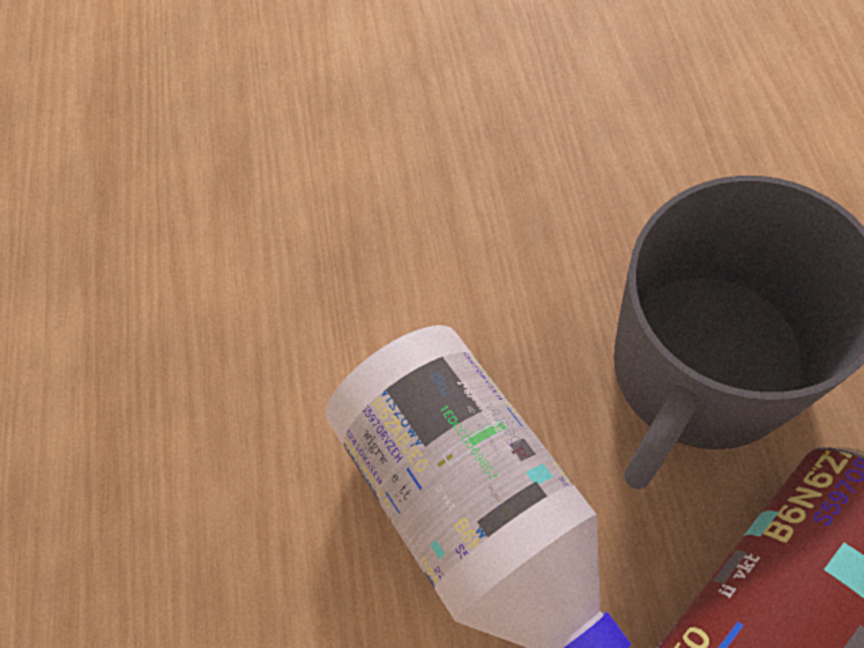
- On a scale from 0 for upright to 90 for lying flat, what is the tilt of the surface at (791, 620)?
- ~68°
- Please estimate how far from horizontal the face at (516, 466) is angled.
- ~32°
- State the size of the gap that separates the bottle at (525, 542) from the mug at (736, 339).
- ~16 mm
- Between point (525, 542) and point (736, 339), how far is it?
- ~148 mm
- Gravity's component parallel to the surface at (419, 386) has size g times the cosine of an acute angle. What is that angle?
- ~80°
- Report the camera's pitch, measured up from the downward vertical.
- ~24°
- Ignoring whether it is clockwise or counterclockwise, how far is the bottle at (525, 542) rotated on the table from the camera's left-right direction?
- ~56°
